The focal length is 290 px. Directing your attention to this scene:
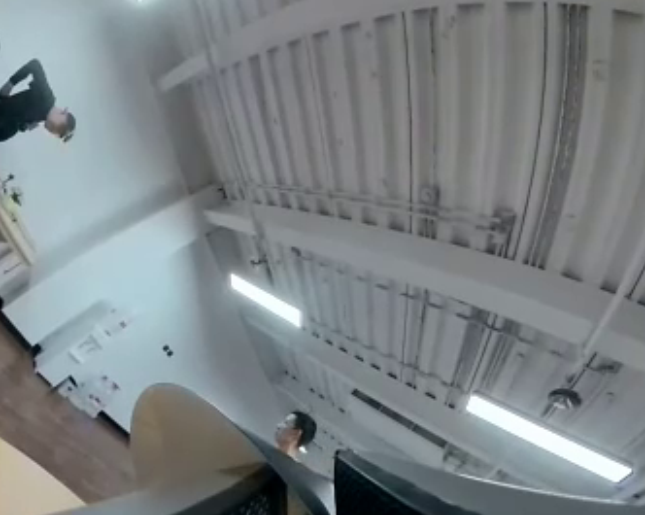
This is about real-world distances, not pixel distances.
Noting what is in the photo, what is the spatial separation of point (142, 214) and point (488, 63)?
361.9 centimetres

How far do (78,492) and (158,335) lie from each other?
2.373 m

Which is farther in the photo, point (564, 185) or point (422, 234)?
point (422, 234)

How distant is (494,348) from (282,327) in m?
2.944

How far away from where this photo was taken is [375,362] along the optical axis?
10.850 feet

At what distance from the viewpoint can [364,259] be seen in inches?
85.36

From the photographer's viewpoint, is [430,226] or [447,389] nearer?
[430,226]

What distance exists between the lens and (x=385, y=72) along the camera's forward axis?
5.740ft

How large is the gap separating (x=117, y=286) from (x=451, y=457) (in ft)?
14.891

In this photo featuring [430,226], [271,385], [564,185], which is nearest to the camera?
[564,185]

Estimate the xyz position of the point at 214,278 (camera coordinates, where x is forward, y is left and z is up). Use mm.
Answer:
(4148, 1583, -290)

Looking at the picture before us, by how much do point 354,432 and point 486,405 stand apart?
324.8cm

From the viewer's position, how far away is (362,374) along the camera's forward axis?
3372mm

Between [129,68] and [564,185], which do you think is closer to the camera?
[564,185]

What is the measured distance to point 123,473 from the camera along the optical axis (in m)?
2.302

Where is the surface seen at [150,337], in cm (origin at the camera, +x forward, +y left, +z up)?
(351.7, 233.8, -102.3)

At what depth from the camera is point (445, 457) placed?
2.871 meters

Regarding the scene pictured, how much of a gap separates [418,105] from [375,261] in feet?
3.504

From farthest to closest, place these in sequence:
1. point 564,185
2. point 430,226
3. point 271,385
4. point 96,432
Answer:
point 271,385 → point 96,432 → point 430,226 → point 564,185

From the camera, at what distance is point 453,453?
282.1 centimetres

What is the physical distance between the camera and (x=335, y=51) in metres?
1.882

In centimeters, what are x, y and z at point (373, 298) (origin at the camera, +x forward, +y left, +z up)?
(280.3, -50.3, -39.1)

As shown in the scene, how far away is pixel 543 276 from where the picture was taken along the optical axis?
61.05 inches
